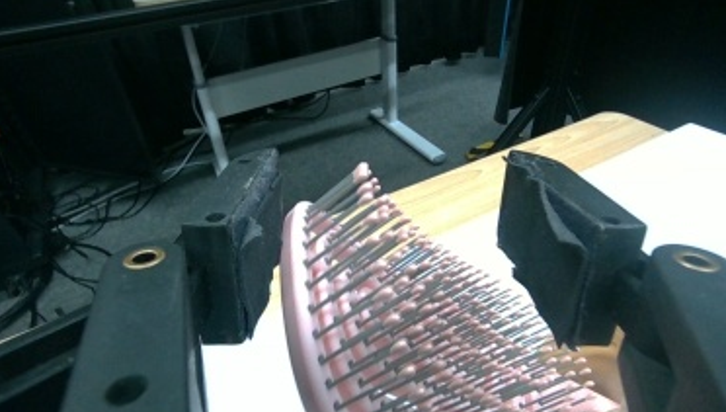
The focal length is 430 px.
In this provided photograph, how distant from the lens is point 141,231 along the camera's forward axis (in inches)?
57.67

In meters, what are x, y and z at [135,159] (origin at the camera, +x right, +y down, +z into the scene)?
(-0.780, -0.161, 1.445)

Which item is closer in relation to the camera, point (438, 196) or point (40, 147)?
point (438, 196)

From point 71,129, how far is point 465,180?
1.49 m

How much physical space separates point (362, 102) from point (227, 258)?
2.14 m

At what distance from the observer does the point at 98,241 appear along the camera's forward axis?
143.3cm

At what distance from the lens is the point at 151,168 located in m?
1.47

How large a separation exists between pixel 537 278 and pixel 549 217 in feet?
0.05

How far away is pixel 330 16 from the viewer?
5.893ft

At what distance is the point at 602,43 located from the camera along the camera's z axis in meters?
1.26

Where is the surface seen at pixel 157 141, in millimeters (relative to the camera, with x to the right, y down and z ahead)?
(-831, -261, 1700)

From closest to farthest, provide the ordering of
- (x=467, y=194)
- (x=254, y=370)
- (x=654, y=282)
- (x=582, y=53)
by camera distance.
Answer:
(x=654, y=282)
(x=254, y=370)
(x=467, y=194)
(x=582, y=53)

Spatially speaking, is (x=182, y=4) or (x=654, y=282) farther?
(x=182, y=4)

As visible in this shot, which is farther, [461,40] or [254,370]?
[461,40]

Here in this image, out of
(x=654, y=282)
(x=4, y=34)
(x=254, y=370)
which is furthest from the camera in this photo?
(x=4, y=34)

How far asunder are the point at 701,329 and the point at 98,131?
1.66m

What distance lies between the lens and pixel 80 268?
1336mm

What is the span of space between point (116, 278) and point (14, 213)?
1623mm

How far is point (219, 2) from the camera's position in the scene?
83.9 cm

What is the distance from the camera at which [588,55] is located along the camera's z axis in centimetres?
132.3

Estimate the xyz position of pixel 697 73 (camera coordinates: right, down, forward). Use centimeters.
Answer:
(82.1, -32.6, 102.5)

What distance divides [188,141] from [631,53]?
1664 millimetres

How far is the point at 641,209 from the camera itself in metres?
0.39
